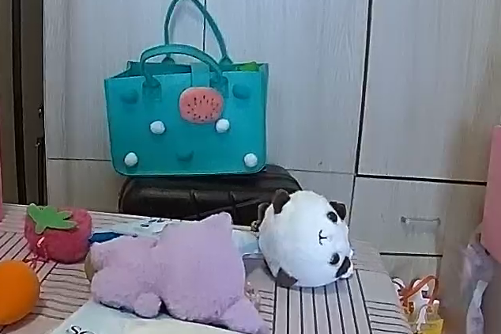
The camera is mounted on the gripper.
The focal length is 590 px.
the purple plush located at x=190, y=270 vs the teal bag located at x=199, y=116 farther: the teal bag
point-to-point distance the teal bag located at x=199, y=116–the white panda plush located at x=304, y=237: 63.6 cm
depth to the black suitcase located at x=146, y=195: 105.6 cm
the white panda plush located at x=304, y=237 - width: 6.8 cm
